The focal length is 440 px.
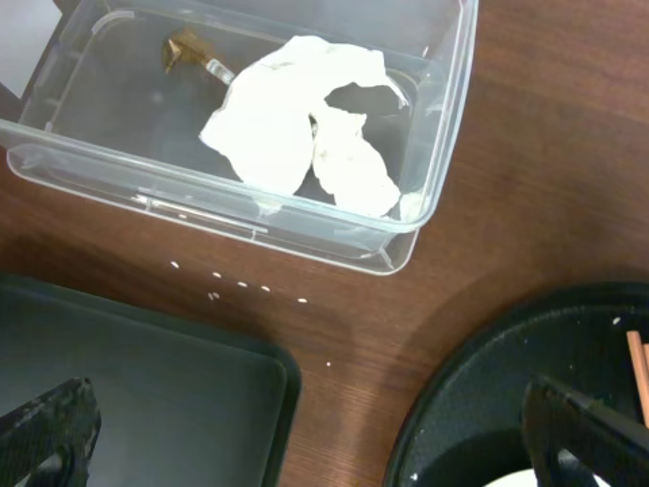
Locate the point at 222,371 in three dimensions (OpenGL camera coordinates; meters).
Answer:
(-0.073, -0.091, -0.310)

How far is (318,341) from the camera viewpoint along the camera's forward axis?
321mm

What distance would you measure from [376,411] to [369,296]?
0.268 feet

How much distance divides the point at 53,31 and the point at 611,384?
50.9 centimetres

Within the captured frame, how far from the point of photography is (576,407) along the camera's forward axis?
0.255 ft

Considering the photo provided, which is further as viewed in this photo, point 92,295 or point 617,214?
point 617,214

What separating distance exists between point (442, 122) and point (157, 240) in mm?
222

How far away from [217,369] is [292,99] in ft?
0.663

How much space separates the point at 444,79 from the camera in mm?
297

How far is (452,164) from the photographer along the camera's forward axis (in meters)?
0.363

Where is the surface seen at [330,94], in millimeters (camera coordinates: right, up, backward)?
(5, 125, -368)

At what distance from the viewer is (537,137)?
373mm

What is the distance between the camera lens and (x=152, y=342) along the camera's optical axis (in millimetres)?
312

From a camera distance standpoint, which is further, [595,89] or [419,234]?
[595,89]

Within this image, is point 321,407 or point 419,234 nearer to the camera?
point 321,407

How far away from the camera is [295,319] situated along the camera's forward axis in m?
0.324

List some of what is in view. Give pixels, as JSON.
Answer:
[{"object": "clear tub", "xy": [422, 203]}]

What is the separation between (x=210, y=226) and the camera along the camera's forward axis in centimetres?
33.7
